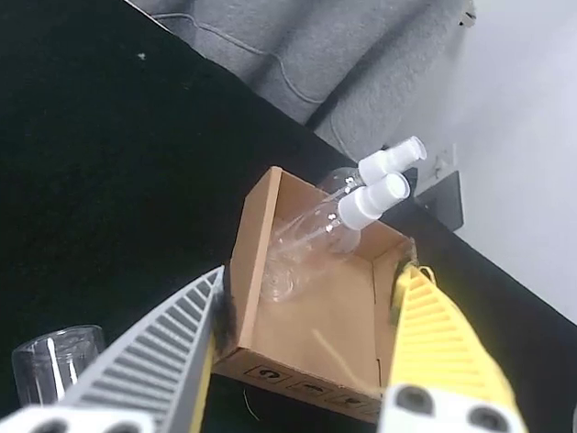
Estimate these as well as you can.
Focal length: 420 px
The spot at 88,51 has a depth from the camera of 36cm.
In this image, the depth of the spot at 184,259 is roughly 31cm.
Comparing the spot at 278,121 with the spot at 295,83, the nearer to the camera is the spot at 278,121.
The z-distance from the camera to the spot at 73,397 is 8cm.
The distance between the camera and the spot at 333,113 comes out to 64cm.
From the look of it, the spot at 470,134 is 159cm from the camera.
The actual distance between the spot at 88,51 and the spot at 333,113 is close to 37cm.
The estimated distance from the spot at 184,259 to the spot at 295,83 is 40cm.
